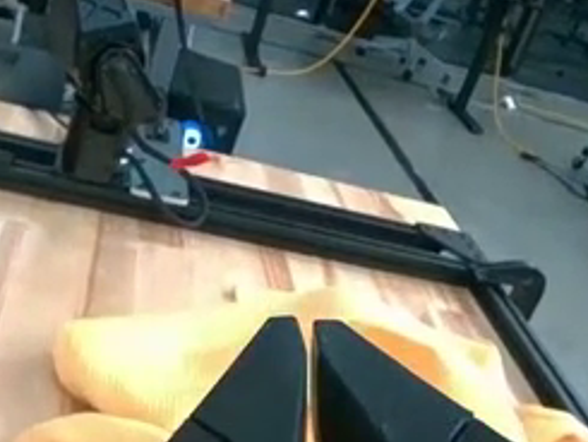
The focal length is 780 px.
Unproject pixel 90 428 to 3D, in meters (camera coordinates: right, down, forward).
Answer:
(-0.102, 0.103, 0.384)

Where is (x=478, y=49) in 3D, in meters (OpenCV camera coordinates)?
(1.042, -0.976, 4.506)

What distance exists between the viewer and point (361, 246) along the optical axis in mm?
716

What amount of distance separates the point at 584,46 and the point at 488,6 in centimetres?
91.7

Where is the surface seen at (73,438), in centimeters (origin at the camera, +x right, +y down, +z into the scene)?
(-11.0, 10.8, 38.3)

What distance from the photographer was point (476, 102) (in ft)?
16.362

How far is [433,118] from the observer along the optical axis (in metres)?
4.406

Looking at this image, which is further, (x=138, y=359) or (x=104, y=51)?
(x=104, y=51)

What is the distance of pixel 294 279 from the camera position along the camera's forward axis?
0.658 meters

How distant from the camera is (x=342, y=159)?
11.163ft

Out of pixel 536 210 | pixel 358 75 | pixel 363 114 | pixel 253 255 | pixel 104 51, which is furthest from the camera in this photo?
pixel 358 75

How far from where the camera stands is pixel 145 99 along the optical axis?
61.9 centimetres

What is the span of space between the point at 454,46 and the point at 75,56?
180.03 inches

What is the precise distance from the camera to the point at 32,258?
557 millimetres

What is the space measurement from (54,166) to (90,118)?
0.062 meters

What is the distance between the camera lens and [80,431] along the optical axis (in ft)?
1.259

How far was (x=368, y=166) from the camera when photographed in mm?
3423

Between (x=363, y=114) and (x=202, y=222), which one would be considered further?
(x=363, y=114)

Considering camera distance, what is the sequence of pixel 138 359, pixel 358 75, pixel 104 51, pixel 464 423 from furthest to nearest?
1. pixel 358 75
2. pixel 104 51
3. pixel 138 359
4. pixel 464 423

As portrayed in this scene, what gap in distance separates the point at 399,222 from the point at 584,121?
4.803m

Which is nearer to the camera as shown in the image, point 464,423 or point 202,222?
point 464,423

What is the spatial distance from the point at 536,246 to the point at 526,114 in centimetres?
210.2

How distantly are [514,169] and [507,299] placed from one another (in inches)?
137.89
